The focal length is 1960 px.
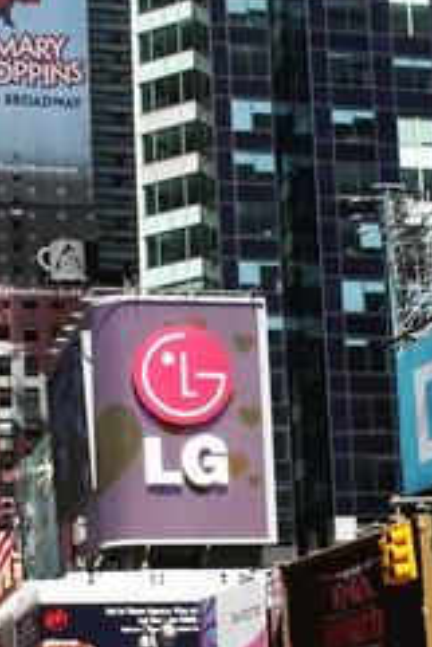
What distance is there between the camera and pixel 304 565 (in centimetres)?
7092

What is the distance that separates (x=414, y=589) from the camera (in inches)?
2425

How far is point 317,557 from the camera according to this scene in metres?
69.8

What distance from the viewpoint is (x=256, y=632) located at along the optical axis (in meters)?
77.4

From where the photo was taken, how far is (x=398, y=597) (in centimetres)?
6322

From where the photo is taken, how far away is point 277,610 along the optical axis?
74.7 metres

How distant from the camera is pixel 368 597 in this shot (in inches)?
2576

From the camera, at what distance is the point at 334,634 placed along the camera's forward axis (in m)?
68.2
